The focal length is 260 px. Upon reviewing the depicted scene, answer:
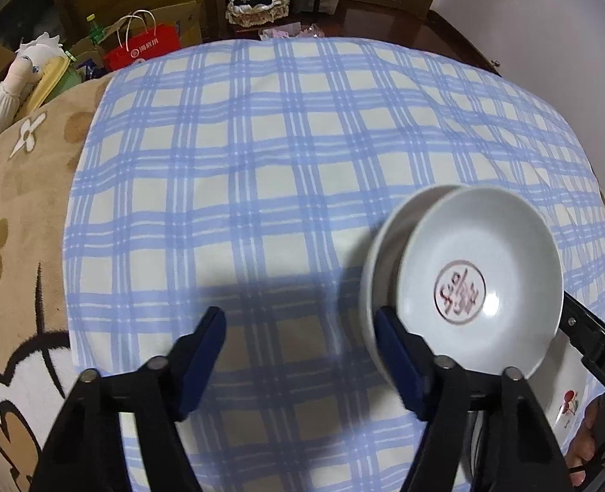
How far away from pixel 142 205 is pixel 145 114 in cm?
10.0

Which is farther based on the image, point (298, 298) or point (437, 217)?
point (298, 298)

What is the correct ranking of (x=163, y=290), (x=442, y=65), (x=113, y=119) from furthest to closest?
(x=442, y=65), (x=113, y=119), (x=163, y=290)

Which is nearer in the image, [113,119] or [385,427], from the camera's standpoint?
[385,427]

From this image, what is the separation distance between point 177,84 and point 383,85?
21.4 centimetres

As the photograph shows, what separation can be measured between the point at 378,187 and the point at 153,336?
0.643 ft

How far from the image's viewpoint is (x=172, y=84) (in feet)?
0.673

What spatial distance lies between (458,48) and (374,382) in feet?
6.728

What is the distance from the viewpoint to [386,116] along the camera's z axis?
0.696 feet

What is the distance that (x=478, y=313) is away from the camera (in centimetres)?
13.7

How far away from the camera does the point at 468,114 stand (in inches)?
9.37

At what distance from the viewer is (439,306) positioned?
0.138 meters

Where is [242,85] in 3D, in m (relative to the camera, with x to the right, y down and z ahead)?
(-0.059, -0.158, 0.214)

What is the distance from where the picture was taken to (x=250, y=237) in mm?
175

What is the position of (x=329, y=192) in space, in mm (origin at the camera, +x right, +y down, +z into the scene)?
(20, -40, 189)

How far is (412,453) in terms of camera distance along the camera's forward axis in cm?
13.5

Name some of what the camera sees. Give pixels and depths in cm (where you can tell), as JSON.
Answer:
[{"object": "red paper bag", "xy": [145, 49], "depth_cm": 47.8}, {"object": "blue checked cloth", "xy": [262, 159], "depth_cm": 19.4}, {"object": "brown flowered blanket", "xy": [15, 243]}, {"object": "plain outer bowl", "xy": [378, 264]}, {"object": "inner bowl", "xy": [481, 272], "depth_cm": 13.9}]

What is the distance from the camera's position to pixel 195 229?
172mm
